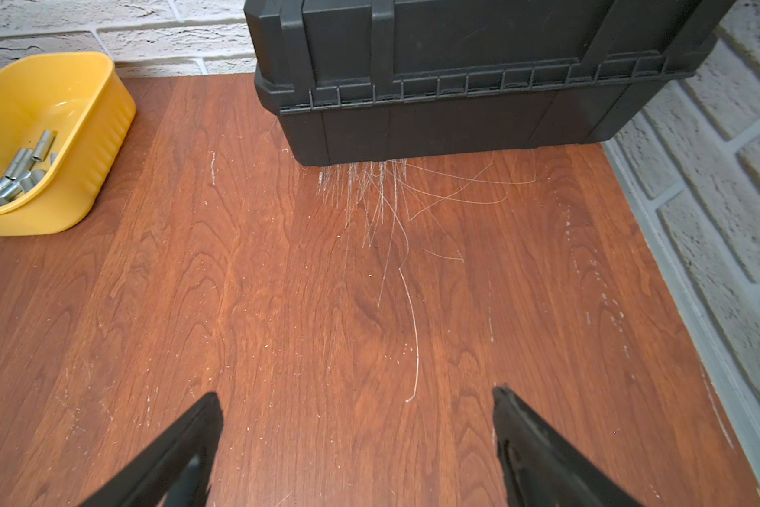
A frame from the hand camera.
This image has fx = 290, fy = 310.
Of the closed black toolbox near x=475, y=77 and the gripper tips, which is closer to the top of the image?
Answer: the closed black toolbox near x=475, y=77
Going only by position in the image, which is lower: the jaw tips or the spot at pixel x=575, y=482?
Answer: the spot at pixel x=575, y=482
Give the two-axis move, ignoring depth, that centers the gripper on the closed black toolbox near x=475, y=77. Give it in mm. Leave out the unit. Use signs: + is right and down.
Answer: [+102, -95]
